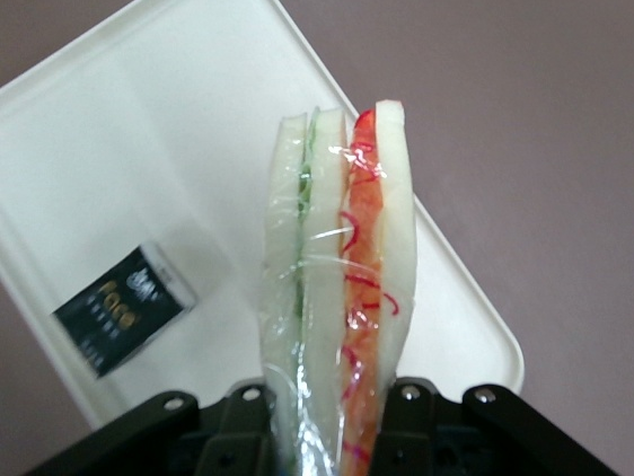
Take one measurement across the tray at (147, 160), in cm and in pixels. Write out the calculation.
Real size ≈ 27.4 cm
Opposite edges: (18, 306), (342, 91)
Size in pixels = √((342 − 18)² + (306 − 91)²) = 389 px
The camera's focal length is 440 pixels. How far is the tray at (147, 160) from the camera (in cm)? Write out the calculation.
Depth = focal length × real size ÷ size in pixels = 440 × 27.4 ÷ 389 = 31.0 cm
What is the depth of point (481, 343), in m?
0.301
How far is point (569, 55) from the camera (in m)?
0.318
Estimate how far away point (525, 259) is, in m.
0.308
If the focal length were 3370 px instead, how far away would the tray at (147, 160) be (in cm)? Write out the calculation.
Depth = focal length × real size ÷ size in pixels = 3370 × 27.4 ÷ 389 = 237.4 cm
